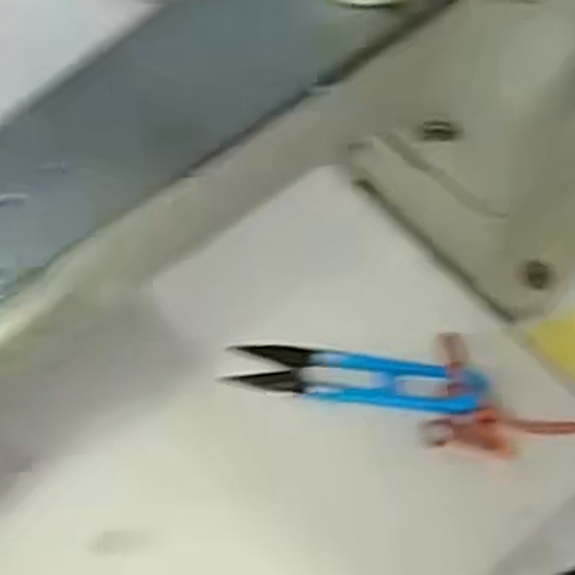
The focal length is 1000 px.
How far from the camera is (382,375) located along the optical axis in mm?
396

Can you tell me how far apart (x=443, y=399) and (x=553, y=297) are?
83 millimetres

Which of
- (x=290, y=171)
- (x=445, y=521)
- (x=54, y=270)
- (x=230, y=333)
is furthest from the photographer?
(x=230, y=333)

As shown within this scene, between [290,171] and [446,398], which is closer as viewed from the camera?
[290,171]

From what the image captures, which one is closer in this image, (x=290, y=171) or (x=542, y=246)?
(x=290, y=171)

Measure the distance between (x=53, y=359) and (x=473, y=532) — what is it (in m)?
0.178

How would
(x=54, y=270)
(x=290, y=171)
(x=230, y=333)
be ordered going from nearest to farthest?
(x=54, y=270) → (x=290, y=171) → (x=230, y=333)

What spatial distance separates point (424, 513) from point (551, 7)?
0.184 metres

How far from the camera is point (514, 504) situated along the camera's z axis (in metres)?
0.377

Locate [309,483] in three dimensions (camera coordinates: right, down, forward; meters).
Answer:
(0.008, 0.075, 0.378)

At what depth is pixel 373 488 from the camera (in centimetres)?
37.2

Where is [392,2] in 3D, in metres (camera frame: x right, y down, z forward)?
(0.033, -0.087, 0.315)

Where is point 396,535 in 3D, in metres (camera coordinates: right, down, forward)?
(0.041, 0.093, 0.367)

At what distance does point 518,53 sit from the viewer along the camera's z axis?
34.0cm

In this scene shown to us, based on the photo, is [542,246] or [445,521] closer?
[445,521]

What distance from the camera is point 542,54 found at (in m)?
0.338

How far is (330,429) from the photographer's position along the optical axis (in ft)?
1.267

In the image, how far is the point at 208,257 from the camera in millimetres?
423

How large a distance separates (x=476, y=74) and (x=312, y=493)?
0.164 meters

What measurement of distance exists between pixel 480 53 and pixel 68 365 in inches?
7.81

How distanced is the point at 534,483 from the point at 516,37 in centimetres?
16.6

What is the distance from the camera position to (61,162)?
29.5 cm

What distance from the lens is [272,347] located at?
1.324ft
